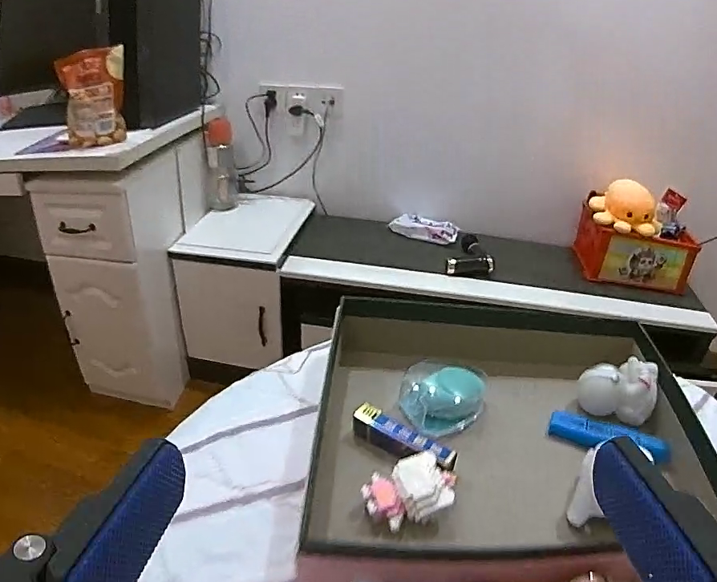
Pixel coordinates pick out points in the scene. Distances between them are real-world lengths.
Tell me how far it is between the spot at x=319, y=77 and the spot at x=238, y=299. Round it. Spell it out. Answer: Sixty-six centimetres.
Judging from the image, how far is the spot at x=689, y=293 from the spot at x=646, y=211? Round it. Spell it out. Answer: Thirty-two centimetres.
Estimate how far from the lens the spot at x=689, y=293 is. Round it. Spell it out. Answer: One hundred twenty-two centimetres.
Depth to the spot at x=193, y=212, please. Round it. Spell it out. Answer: One hundred thirty-two centimetres.
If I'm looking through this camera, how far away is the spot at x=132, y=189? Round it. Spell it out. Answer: One hundred centimetres.
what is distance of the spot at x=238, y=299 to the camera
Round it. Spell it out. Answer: One hundred twenty-five centimetres.
